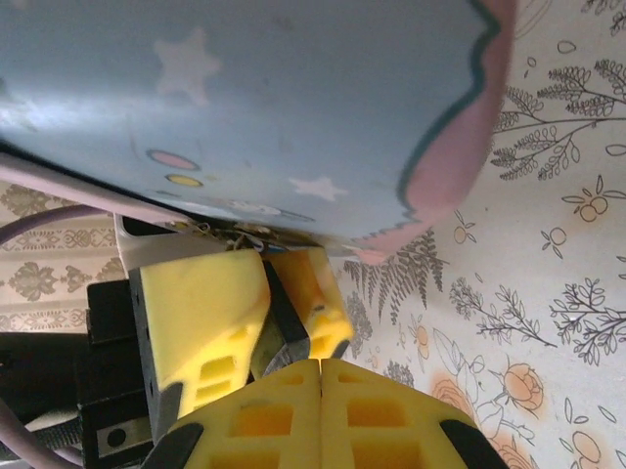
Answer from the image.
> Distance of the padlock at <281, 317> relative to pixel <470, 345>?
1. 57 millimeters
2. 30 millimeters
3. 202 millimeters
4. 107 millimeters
4. 107 millimeters
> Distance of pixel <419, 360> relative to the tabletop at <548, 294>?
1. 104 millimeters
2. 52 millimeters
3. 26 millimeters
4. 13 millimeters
1. 104 millimeters
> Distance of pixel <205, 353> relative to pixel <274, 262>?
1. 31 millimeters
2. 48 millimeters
1. 31 millimeters
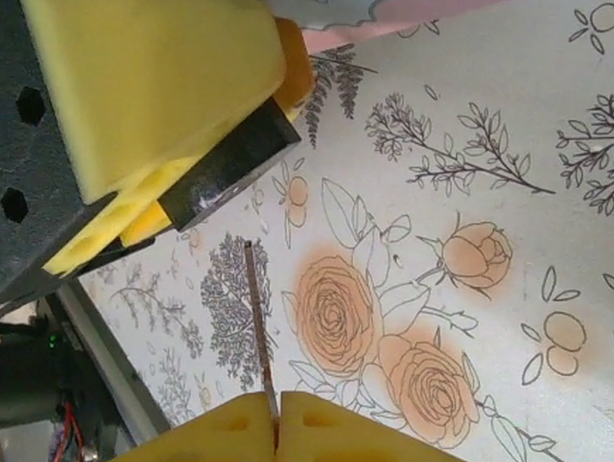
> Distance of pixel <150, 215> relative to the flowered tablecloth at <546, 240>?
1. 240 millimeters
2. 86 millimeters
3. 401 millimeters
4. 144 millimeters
2. 86 millimeters
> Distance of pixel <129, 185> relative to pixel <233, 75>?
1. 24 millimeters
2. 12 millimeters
1. 24 millimeters
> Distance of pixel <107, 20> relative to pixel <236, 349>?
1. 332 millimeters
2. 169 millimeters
2. 169 millimeters
